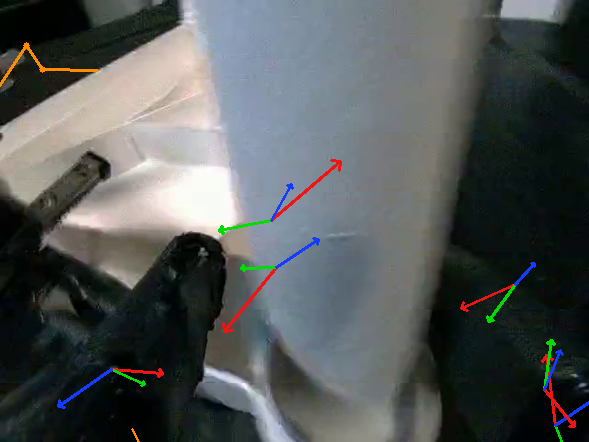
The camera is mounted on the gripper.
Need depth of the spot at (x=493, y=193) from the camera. About 9.9 inches.
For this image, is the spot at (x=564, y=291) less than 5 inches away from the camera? No.
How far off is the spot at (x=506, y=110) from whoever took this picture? About 13.1 inches.
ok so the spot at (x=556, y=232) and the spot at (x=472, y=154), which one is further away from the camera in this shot The spot at (x=472, y=154).
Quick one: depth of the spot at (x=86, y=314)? About 7.6 inches.
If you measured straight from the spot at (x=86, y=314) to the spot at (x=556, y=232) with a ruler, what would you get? About 10.9 inches.
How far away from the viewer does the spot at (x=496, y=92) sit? About 14.2 inches.
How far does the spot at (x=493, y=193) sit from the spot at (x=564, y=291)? About 3.3 inches.
